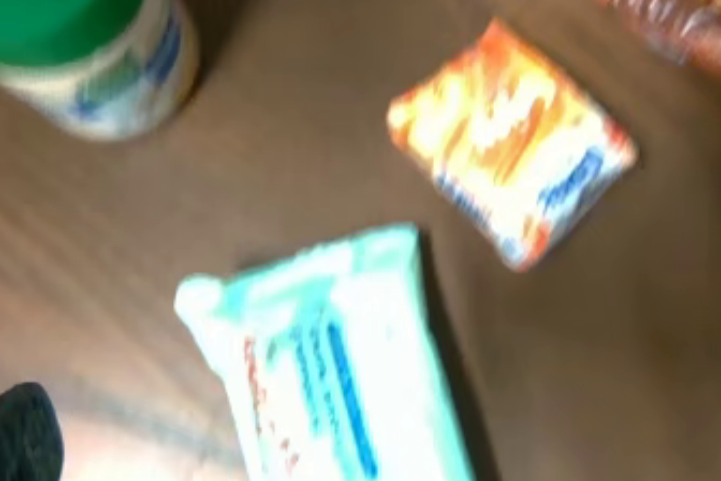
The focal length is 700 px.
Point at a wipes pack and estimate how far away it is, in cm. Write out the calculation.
Pixel: (310, 327)
Edges: (241, 444), (447, 392)
Size in the image = √((447 - 241)² + (444 - 392)²) = 212 px
Physical size ≈ 6.4 cm
Depth = focal length × physical size / size in the image = 700 × 6.4 / 212 = 21.1 cm
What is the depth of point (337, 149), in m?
0.26
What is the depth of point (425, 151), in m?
0.24
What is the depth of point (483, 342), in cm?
24.1
